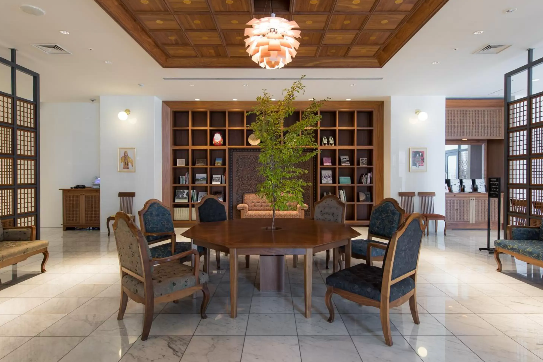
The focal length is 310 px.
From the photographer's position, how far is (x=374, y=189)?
776 cm

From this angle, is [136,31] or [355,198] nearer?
[136,31]

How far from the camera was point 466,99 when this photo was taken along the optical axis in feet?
24.2

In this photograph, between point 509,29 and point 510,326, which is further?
point 509,29

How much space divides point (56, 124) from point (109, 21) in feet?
18.7

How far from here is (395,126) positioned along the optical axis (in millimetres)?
7109

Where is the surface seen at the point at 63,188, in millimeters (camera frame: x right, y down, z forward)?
(-5407, 190, 8035)

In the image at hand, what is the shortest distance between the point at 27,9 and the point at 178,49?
187 cm

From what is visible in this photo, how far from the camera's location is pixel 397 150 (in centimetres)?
712

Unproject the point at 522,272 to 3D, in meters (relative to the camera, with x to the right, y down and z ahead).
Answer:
(3.49, 1.28, 4.27)

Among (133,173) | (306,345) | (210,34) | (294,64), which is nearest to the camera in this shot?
(306,345)

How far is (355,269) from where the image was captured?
2.87 m

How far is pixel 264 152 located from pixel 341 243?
4.18 ft

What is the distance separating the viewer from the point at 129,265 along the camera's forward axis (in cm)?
263

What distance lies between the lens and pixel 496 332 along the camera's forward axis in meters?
2.62

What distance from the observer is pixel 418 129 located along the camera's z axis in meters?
7.10

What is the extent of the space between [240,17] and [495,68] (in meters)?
4.50

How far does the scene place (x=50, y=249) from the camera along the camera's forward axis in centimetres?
569

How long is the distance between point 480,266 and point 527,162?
1.83 metres

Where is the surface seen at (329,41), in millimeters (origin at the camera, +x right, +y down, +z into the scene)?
(846, -2040, 4467)

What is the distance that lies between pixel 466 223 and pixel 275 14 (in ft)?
22.0

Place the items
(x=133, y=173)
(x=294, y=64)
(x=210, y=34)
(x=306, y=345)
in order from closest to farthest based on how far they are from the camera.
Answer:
1. (x=306, y=345)
2. (x=210, y=34)
3. (x=294, y=64)
4. (x=133, y=173)

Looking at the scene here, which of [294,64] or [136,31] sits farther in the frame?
[294,64]
